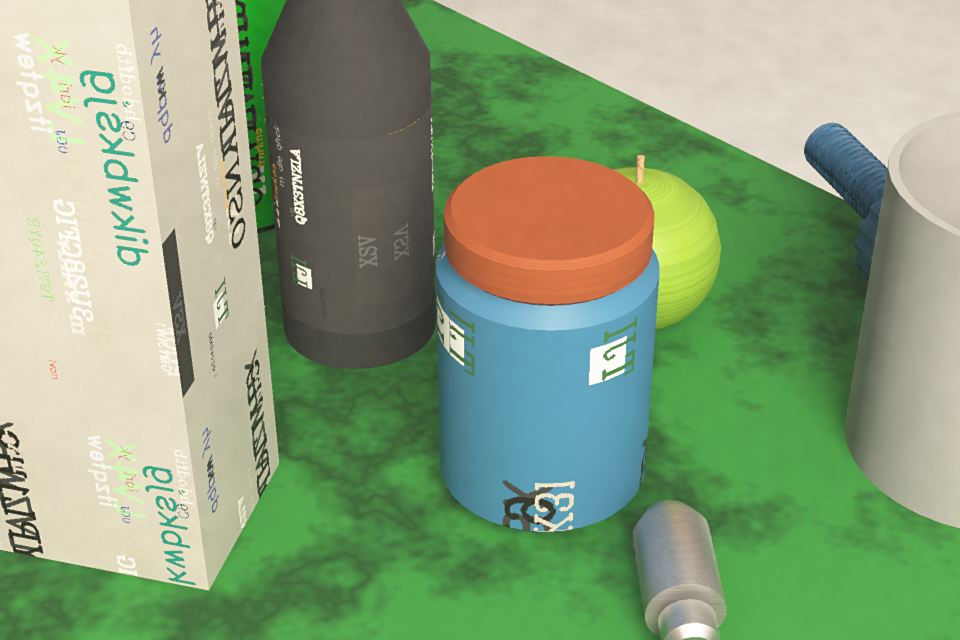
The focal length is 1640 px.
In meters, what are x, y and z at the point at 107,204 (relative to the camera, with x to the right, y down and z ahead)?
(-0.092, -0.029, 0.407)

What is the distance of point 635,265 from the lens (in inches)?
17.87

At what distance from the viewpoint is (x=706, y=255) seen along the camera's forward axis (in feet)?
1.836

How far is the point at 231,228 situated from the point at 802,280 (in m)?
0.246

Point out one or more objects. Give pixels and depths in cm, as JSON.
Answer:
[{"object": "plug", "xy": [678, 573], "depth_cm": 45.5}]

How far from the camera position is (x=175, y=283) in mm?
423

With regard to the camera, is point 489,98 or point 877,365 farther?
point 489,98

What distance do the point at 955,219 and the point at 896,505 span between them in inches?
3.76

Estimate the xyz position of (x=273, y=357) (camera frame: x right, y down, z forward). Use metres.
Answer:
(-0.072, 0.013, 0.574)

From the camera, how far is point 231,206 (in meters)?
0.453

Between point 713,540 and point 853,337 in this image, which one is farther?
point 853,337

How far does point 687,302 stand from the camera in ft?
1.846

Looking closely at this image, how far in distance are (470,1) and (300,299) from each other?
2.084 m

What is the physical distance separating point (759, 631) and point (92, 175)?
224 millimetres

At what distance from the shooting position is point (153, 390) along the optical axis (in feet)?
1.444

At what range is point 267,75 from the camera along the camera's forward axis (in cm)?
51.9

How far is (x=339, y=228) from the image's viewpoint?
535 mm

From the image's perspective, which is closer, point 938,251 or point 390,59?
point 938,251
